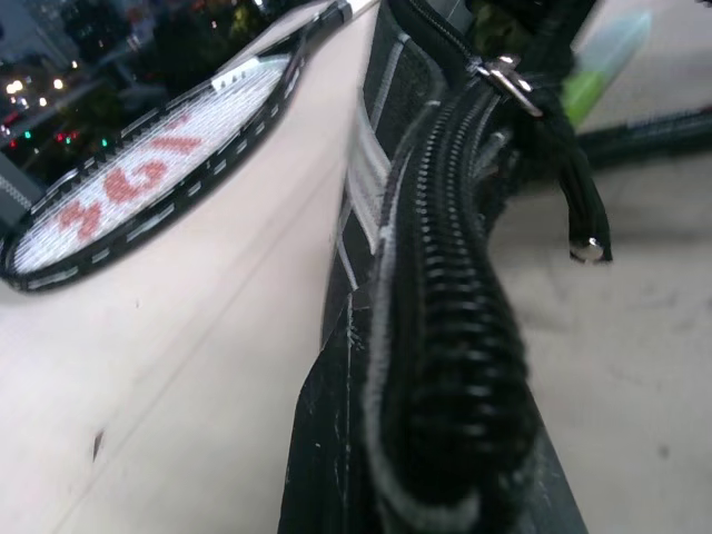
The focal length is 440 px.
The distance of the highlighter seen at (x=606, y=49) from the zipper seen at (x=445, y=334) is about 26.5 centimetres.
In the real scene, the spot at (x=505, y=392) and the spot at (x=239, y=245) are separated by 23.5 centimetres, point to point.
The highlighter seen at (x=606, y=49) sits 25.0 centimetres from the camera.
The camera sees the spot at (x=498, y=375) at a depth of 6.1 centimetres.
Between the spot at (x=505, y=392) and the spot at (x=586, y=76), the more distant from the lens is the spot at (x=586, y=76).
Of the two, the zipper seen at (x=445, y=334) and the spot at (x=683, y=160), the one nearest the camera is the zipper seen at (x=445, y=334).
